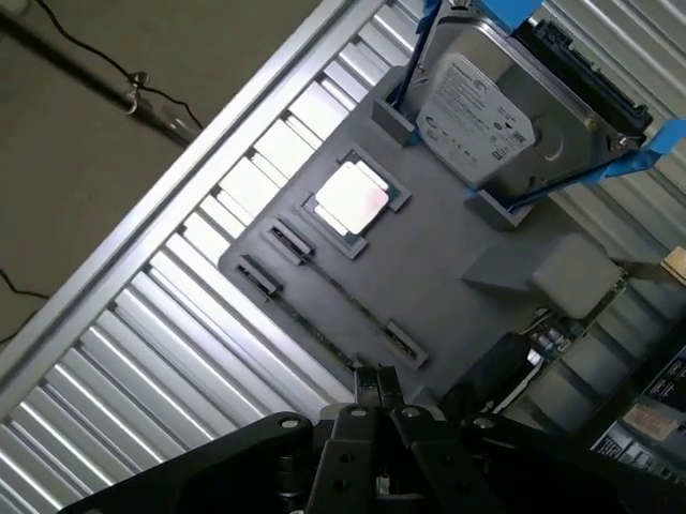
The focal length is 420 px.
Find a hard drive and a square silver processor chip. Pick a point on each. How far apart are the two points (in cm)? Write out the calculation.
Hard drive: at (477, 107), depth ≈ 21.6 cm
Square silver processor chip: at (353, 198), depth ≈ 30.0 cm
Gap across the image ≈ 7.1 cm
Depth gap = 30.0 − 21.6 = 8.4 cm
Total distance = √(gap across the image² + depth gap²) = √(7.1² + 8.4²) = 11.0 cm
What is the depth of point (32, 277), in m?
1.154
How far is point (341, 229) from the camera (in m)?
0.301
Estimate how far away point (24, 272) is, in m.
1.156
